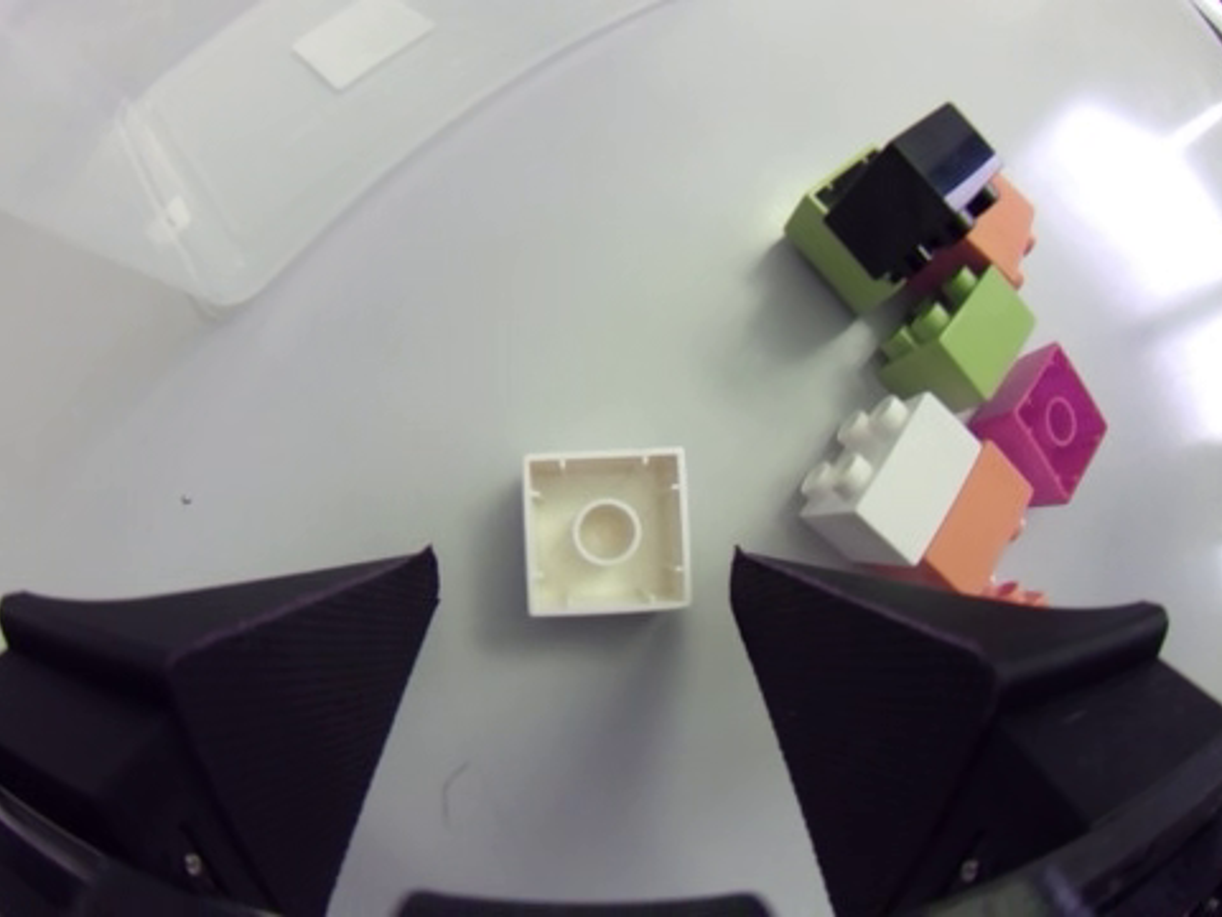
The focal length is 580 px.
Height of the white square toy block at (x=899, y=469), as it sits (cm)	3
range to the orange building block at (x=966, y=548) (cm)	10
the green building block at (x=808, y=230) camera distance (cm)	13
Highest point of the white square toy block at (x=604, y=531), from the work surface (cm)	3
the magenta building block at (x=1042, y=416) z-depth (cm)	12
